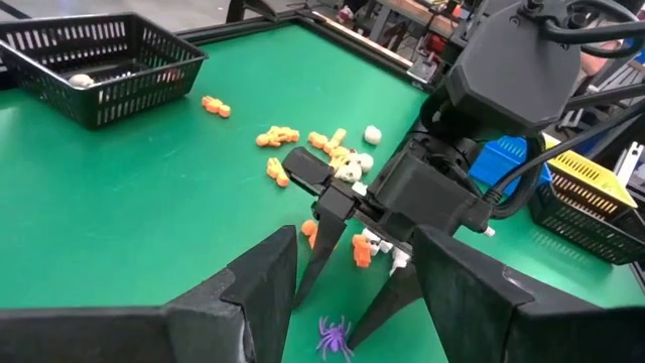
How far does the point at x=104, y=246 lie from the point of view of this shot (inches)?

8.5

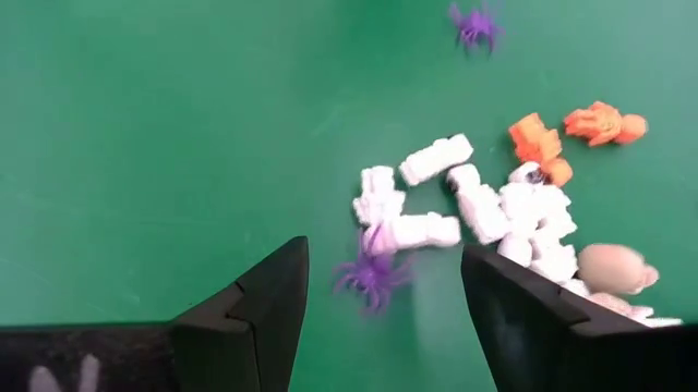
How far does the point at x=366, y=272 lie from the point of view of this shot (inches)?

5.8

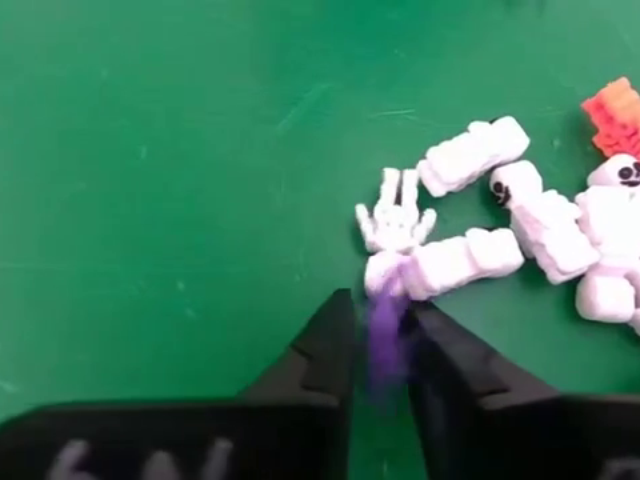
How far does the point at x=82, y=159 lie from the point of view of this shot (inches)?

4.9

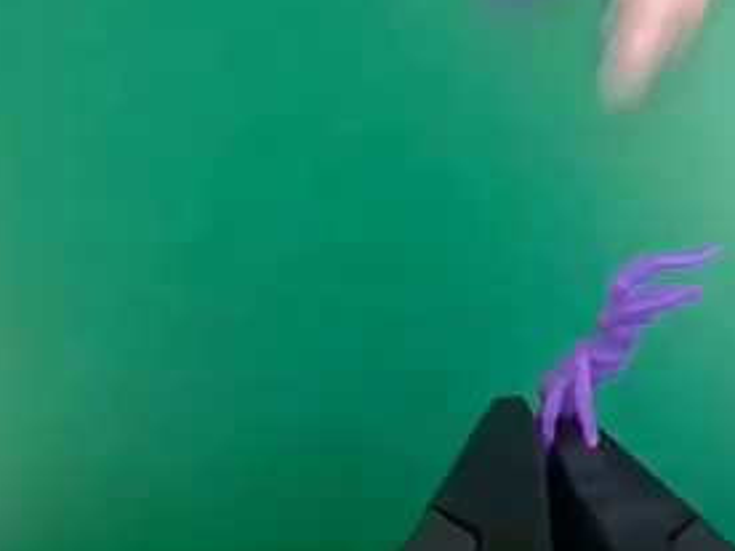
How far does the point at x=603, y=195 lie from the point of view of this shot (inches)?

7.1

